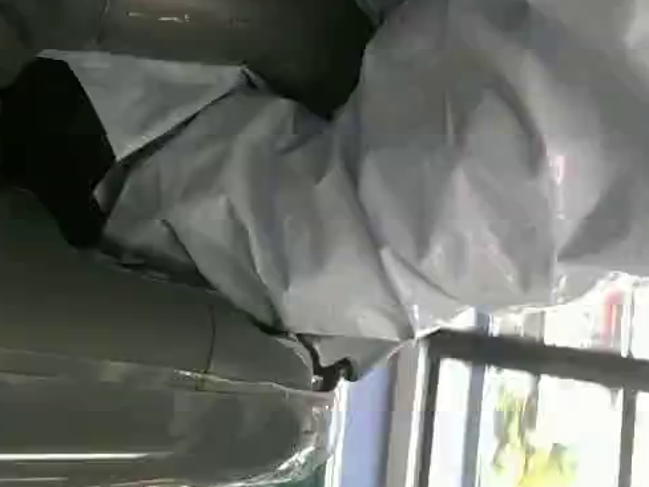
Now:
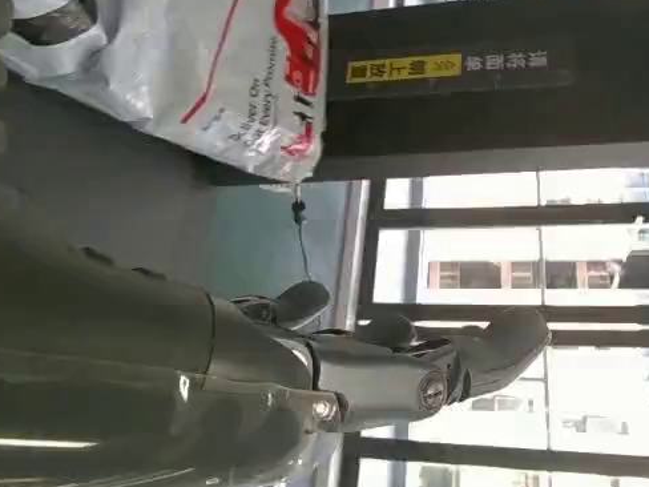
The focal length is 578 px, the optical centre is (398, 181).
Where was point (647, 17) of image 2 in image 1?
out of view
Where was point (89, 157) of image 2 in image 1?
out of view
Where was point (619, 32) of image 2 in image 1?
out of view
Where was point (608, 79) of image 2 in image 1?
out of view
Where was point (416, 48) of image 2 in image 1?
out of view
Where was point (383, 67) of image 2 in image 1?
out of view
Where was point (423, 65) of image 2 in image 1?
out of view
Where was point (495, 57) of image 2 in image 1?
out of view
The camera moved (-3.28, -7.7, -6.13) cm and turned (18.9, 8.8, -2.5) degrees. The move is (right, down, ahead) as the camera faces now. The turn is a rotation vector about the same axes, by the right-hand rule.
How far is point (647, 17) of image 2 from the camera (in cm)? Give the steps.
Match in image 1: out of view, so can't triangulate
Depth by eye ≈ 40.5 cm
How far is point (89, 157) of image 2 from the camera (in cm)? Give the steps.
Match in image 1: out of view, so can't triangulate
Depth by eye ≈ 33.2 cm
